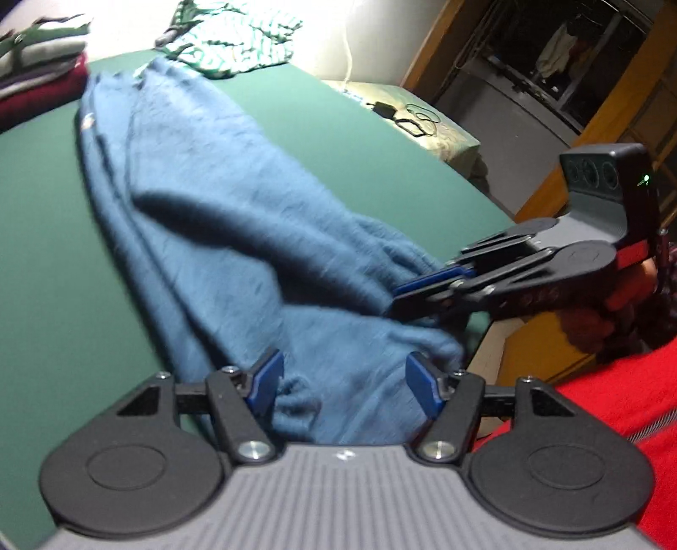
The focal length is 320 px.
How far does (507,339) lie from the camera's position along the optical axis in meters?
1.460

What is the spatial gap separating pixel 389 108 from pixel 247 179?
32.02 inches

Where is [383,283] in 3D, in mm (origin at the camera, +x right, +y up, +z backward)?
(25, -2, -225)

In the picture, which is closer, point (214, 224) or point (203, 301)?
point (203, 301)

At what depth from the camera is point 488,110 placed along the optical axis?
7.175 feet

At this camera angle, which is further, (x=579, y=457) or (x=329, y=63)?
(x=329, y=63)

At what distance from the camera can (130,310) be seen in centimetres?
16.0

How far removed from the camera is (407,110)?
1.017 meters

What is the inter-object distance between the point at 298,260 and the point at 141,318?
108 mm

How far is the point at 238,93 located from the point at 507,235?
40.8 centimetres

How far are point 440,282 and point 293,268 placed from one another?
0.303 ft

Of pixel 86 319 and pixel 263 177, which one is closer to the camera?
pixel 86 319

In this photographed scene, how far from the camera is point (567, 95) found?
1723 mm

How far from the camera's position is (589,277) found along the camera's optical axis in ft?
0.392

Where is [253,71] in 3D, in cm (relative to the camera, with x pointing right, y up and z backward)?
(-17.4, 37.9, -46.3)

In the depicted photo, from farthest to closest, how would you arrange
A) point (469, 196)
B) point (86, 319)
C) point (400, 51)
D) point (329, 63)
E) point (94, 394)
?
point (400, 51), point (329, 63), point (469, 196), point (86, 319), point (94, 394)

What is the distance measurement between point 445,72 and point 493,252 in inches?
64.51

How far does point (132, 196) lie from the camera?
180 millimetres

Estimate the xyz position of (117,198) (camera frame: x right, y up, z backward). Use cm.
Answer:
(-17.0, 6.0, -18.1)

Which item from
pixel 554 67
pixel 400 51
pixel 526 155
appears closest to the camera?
pixel 400 51

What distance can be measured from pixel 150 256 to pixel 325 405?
13.8cm

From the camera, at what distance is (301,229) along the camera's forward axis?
0.206 meters

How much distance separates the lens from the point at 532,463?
1.76 inches
